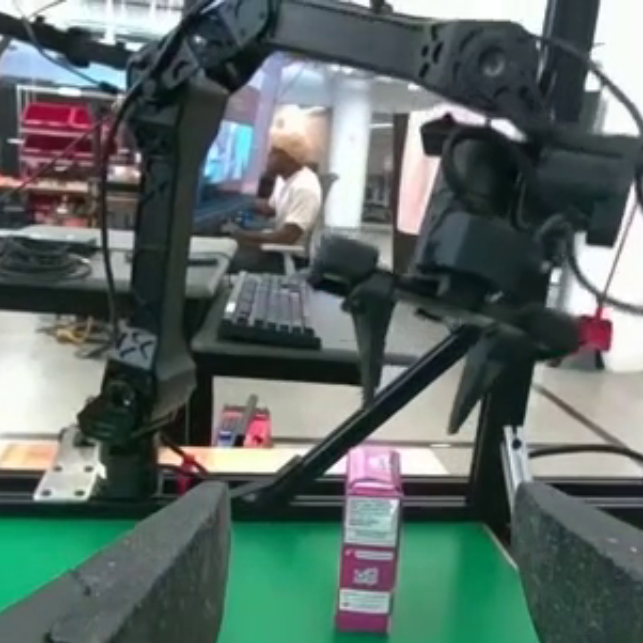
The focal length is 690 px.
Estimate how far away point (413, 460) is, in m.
0.829
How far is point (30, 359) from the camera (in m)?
3.552
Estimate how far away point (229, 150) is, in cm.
111.8
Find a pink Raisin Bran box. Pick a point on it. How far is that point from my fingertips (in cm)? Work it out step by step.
Where the fingertips would meet: at (375, 512), depth ~ 11.0 cm
Pink Raisin Bran box: at (370, 562), depth ~ 50.2 cm
Forward = object depth - fingertip depth = 50.2 - 11.0 = 39.2 cm
Right of the fingertips ~ 3.3 cm
Down from the fingertips ~ 10.5 cm
Straight-line distance = sqrt(forward**2 + right**2 + down**2) = sqrt(39.2**2 + 3.3**2 + 10.5**2) = 40.7 cm
